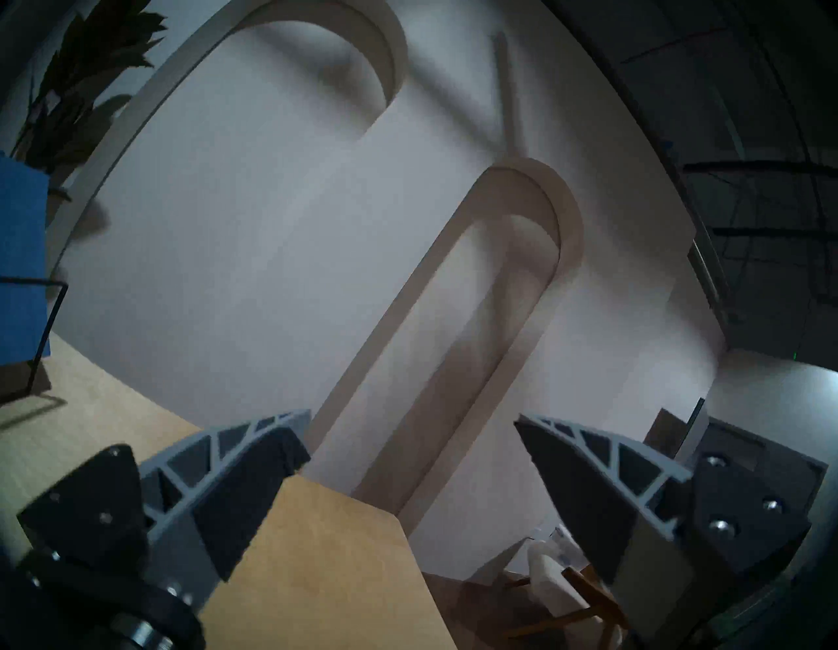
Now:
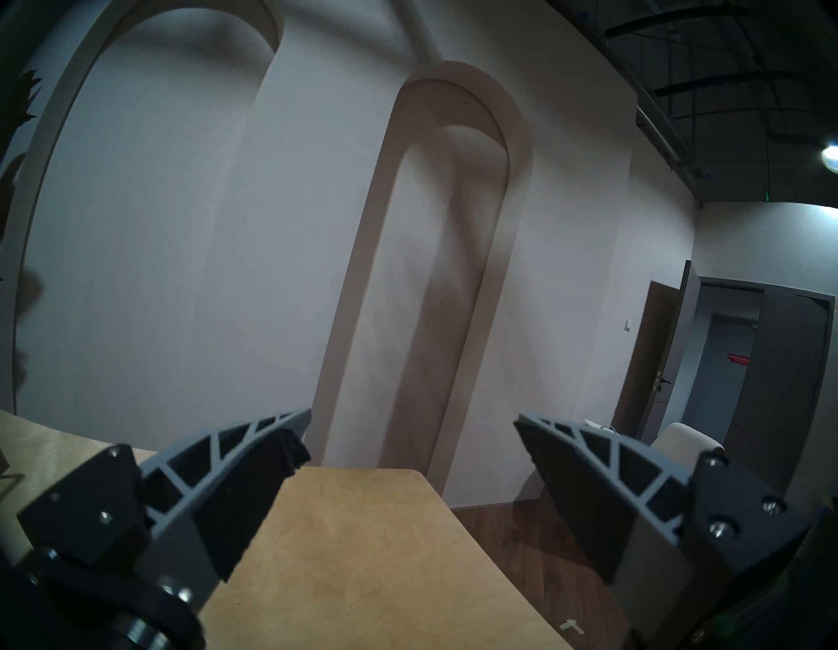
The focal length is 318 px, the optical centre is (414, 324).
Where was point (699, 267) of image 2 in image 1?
[710, 407]
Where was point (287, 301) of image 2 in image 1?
[324, 321]
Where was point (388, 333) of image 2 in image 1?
[400, 379]
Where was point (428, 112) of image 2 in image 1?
[500, 197]
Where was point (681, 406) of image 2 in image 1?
hidden
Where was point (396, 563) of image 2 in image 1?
[361, 584]
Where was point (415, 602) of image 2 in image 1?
[369, 619]
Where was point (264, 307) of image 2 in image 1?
[302, 320]
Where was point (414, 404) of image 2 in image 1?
[401, 454]
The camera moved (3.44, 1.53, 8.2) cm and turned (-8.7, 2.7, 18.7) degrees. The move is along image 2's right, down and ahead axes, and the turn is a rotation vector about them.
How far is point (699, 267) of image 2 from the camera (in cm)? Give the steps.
Match in image 1: (710, 407)
Lens distortion: too large to triangulate
Depth ≈ 295.3 cm
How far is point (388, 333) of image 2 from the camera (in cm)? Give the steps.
Match in image 1: (400, 379)
Lens distortion: small
Without the rotation = (400, 379) rotated by (8.7, -2.7, -18.7) degrees = (396, 335)
Shift in x = 396 - 388 = 8 px, too small to triangulate
Depth ≈ 159.3 cm
